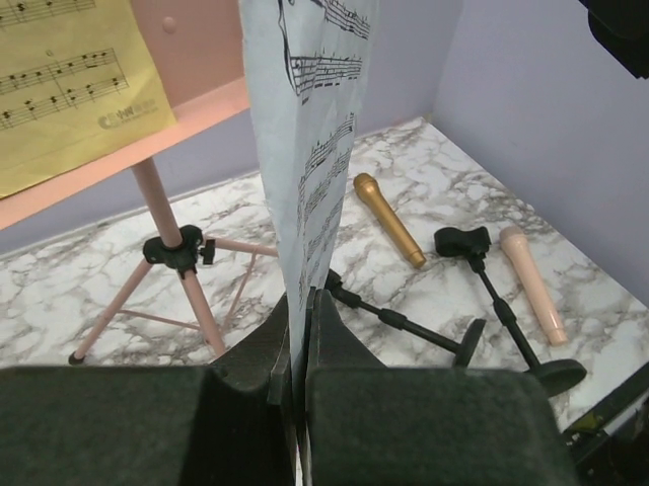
distance camera the point at (323, 20)
A rough figure will do. Answer: 0.09 m
Distance, the point at (323, 20) to the point at (549, 412)? A rough figure will do. Answer: 0.08 m
is the point at (514, 106) nearer to camera compared to the point at (17, 278) Answer: nope
What's the depth of the point at (56, 264) in this frame? A rough figure will do. Answer: 0.70 m
